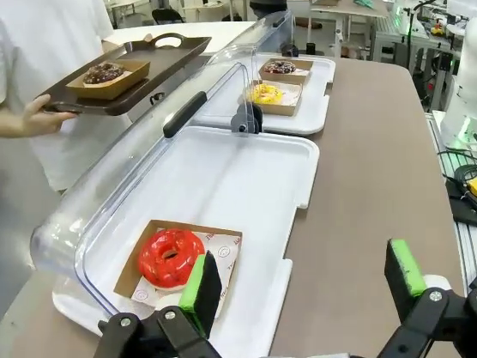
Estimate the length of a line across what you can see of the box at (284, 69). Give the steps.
Actual size ≈ 14.5 cm
Edges: (260, 67), (309, 73)
Apparent size = √((309 - 260)² + (73 - 67)²) = 49 px
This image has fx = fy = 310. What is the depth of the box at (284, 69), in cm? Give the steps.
Depth = focal length × actual size / apparent size = 310 × 14.5 / 49 = 91.7 cm
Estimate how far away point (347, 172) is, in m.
0.56
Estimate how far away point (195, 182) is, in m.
0.54
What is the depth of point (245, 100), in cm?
58.2
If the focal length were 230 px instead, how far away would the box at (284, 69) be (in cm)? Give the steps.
Depth = focal length × actual size / apparent size = 230 × 14.5 / 49 = 68.1 cm
